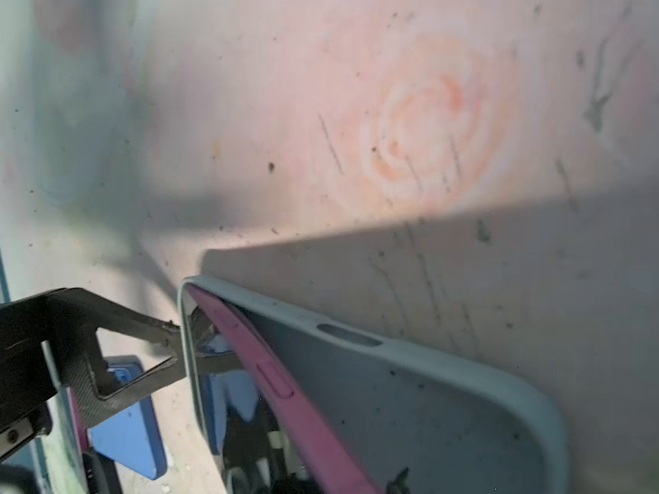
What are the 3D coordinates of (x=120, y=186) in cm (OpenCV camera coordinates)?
(-11.9, -3.1, 22.4)

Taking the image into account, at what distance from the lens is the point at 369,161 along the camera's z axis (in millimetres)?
107

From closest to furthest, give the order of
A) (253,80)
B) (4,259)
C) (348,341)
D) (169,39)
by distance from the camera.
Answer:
(348,341) → (253,80) → (169,39) → (4,259)

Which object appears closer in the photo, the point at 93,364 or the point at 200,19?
the point at 200,19

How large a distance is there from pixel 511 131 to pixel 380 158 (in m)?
0.03

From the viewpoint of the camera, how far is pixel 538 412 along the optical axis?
8.3cm

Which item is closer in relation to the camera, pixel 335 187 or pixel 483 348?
pixel 483 348

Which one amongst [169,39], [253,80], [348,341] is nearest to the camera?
[348,341]

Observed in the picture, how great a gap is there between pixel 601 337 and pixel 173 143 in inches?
6.62

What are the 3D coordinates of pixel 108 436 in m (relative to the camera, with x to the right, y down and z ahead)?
(-0.171, 0.137, 0.291)

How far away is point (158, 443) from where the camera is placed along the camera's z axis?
23.9cm

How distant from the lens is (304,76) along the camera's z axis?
11.9 cm

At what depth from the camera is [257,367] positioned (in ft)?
0.32

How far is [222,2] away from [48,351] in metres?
0.16

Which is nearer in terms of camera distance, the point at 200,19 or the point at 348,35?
the point at 348,35

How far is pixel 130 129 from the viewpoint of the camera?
20.5 cm

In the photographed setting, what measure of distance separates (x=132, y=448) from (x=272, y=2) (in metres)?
0.27

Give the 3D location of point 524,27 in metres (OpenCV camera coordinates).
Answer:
(0.038, -0.039, 0.080)

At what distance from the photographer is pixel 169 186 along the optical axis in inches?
7.29

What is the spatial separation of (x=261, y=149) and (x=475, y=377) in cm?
9.4

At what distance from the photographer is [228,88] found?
14.5cm

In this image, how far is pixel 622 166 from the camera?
7.2cm
